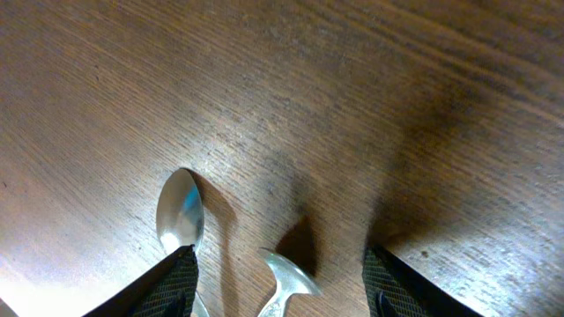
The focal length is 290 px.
<question>I need the distance between the fingertips and the shiny steel spoon at [179, 207]. Use centimeters.</question>
<answer>5.5</answer>
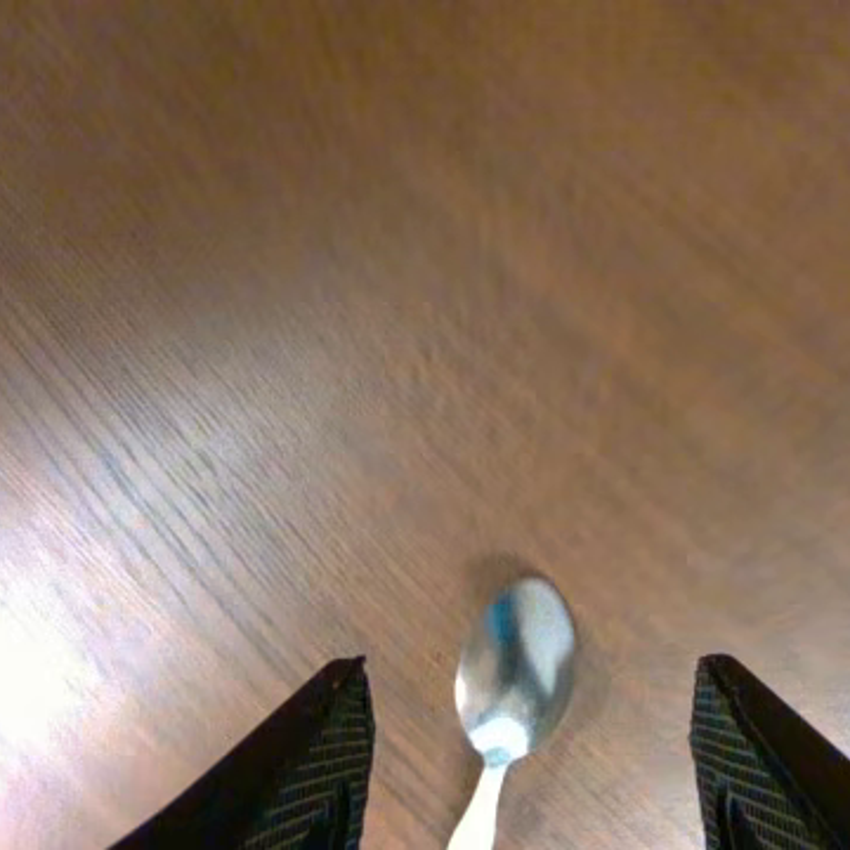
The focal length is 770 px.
<question>I need the distance between the fingertips and the shiny steel spoon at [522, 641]. Use centimeters.</question>
<answer>9.4</answer>
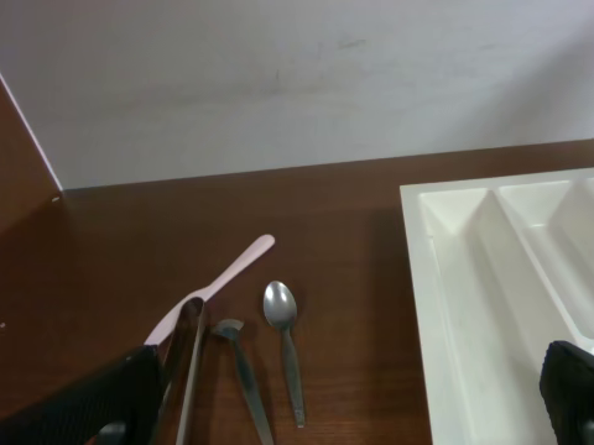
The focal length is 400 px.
<question>I need the distance between the fingertips and the spoon at [277, 297]. Use centimeters.</question>
<answer>24.6</answer>
